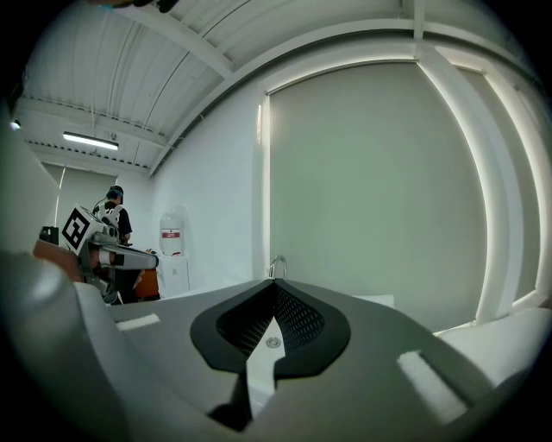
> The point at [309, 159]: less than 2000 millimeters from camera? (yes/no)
Yes.
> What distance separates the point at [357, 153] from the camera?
668 millimeters.
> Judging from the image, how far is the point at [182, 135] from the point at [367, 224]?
2814 millimeters.
